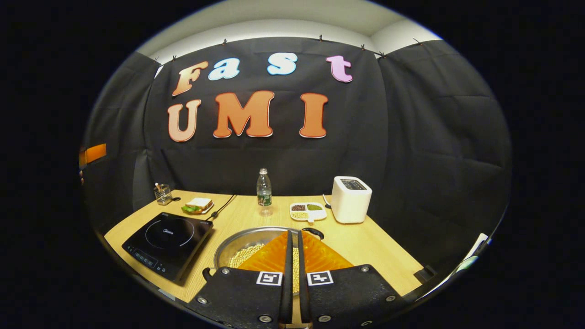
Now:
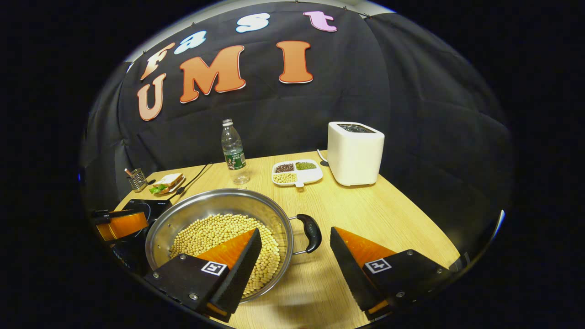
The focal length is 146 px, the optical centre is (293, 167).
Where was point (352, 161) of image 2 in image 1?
[348, 207]
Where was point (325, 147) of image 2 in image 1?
[329, 193]
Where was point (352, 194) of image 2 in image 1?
[346, 229]
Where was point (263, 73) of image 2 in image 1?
[287, 124]
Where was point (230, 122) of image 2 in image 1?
[265, 171]
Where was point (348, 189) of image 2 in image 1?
[344, 225]
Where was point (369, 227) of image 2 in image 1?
[355, 249]
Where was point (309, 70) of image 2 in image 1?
[324, 125]
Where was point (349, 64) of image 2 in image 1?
[357, 120]
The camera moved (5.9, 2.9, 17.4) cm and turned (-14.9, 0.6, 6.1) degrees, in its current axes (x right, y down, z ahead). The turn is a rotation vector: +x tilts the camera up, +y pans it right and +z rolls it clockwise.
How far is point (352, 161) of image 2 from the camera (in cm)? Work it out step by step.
Same point in image 1: (348, 207)
Lens distortion: too large to triangulate
Estimated depth ≈ 33.3 cm
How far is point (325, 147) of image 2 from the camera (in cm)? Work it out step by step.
Same point in image 1: (329, 193)
Lens distortion: small
Corrected for the turn = (329, 193) rotated by (14.9, -0.6, -6.1) degrees = (328, 151)
Disparity in y = 151 - 147 = 4 px, too small to triangulate
Estimated depth ≈ 75.6 cm
